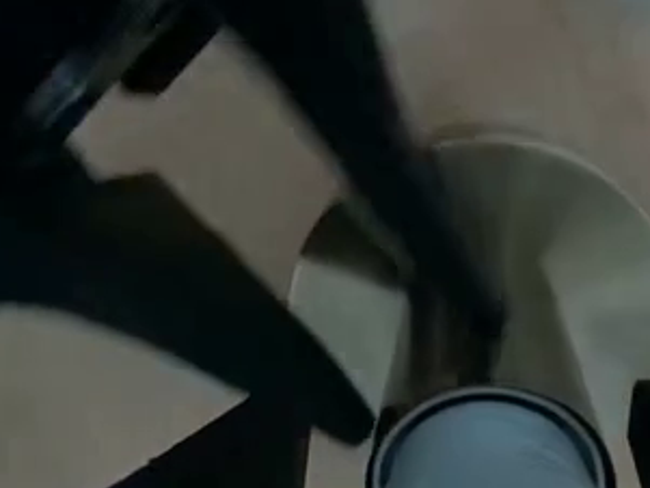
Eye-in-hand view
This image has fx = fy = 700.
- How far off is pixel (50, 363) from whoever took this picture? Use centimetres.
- ~26.2 cm
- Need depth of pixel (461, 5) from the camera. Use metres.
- ~0.242 m
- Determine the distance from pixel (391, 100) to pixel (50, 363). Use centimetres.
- ~19.3 cm
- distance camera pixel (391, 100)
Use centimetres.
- ~11.8 cm
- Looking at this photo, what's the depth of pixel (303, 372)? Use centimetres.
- ~13.0 cm
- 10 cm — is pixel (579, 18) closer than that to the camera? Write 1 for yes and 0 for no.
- 0
